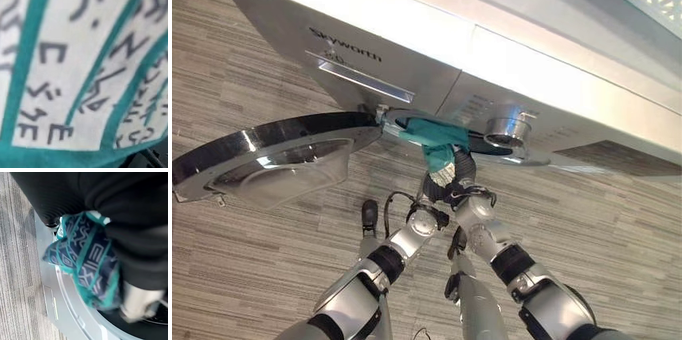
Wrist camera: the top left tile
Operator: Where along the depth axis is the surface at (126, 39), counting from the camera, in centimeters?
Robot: It's 5.7 cm away.
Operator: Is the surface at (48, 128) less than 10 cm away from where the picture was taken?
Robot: Yes.
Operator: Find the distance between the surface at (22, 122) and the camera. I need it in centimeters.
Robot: Close to 6.0 cm.
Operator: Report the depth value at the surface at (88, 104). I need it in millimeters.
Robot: That's 64 mm.
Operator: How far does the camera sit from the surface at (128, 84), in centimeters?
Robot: The depth is 6.5 cm.
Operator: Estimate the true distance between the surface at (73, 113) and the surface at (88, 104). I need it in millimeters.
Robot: Just about 5 mm.
